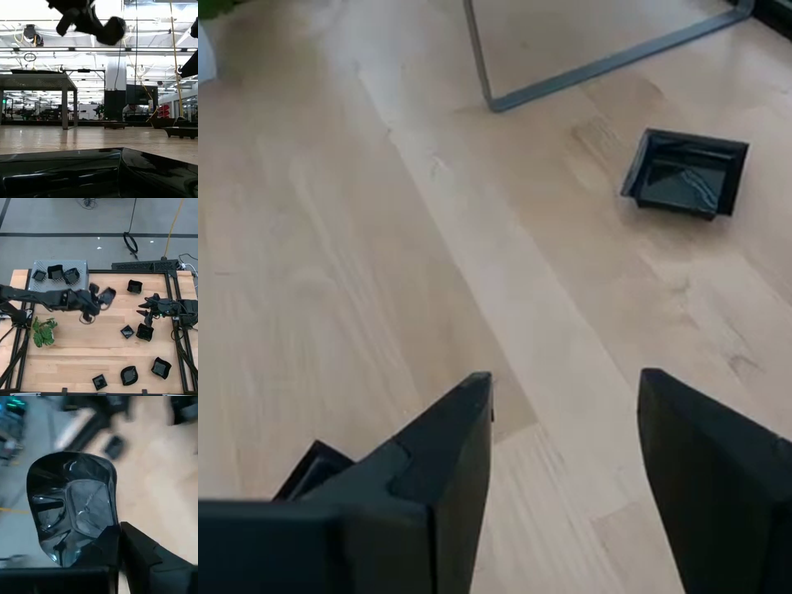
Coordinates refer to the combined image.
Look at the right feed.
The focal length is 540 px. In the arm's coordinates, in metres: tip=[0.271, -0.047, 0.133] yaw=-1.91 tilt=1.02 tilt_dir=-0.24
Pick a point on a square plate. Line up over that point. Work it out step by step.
Square plate: at (690, 174)
Where the gripper would land: (592, 548)
Gap right in the picture ≈ 0.077 m
Gap up in the picture ≈ 0.202 m
Picture right, in the arm's axes = (cos(yaw), sin(yaw)) = (cos(-1.91), sin(-1.91)) = (-0.333, -0.943)
Picture up, in the arm's axes = (-sin(yaw), cos(yaw)) = (0.943, -0.333)
Move = gap right × picture right + gap up × picture up = 0.077 × (-0.333, -0.943) + 0.202 × (0.943, -0.333) = (0.165, -0.140) m
Target = tip + move = (0.271, -0.047) + (0.165, -0.140) = (0.436, -0.187) m
Length of the move = √(0.165² + (-0.140)²) = 0.216 m
Lined up before moving (within 0.02 m)? 0.216 ≥ 0.02, so no
